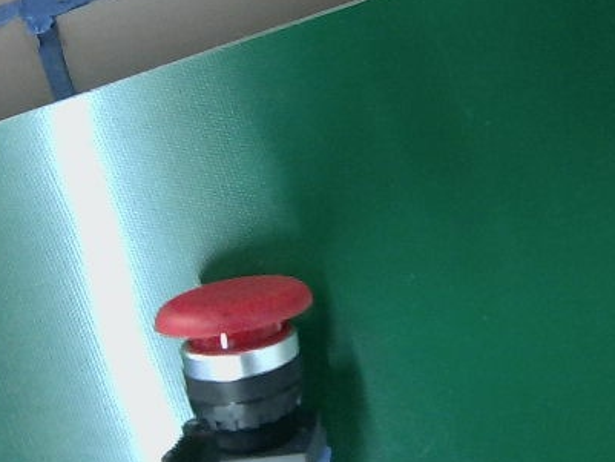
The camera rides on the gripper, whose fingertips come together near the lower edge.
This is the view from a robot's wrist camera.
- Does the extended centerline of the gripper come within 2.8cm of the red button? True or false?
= False.
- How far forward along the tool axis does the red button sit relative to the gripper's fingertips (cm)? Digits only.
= 1.6
